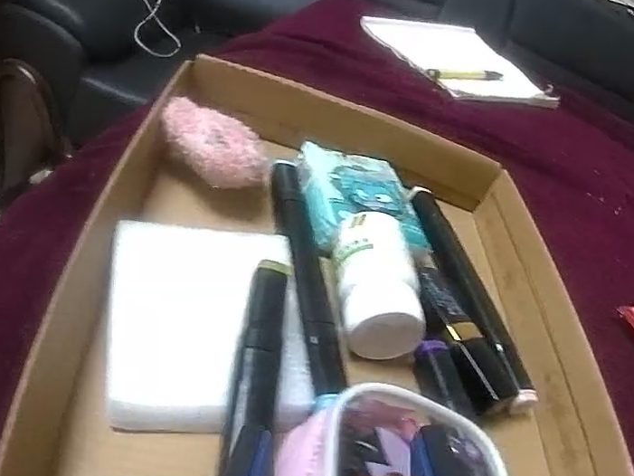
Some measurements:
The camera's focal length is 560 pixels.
1. For a robot that picked up the white foam block @ (187, 320), which way would it carry it to reach the white bottle @ (379, 280), left or right in the frame?
Right
2. With the white bottle @ (379, 280) as the reference, is the teal tissue pack @ (359, 194) down or up on screen?
Up
3. does moving the white foam block @ (187, 320) to the teal tissue pack @ (359, 194) mean bringing it closer to the camera or farther from the camera?
Farther
4. In terms of the image's left and right, which way does the cardboard tray @ (563, 311) go to reach the black marker @ (255, 357)?
Left
